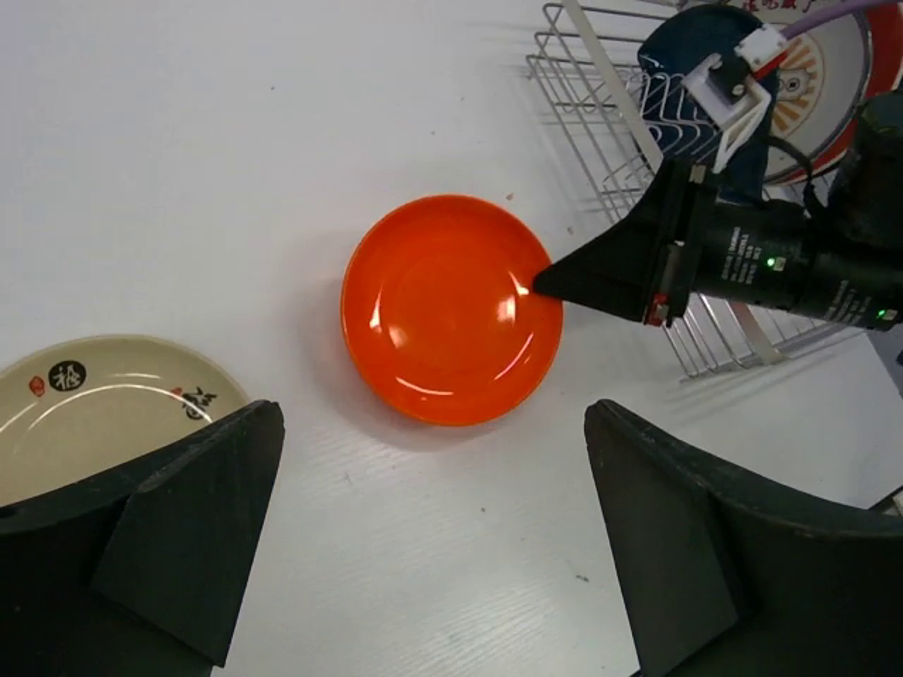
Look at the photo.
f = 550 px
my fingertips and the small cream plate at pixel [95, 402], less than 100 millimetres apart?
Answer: no
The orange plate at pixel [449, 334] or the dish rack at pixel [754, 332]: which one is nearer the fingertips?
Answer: the orange plate
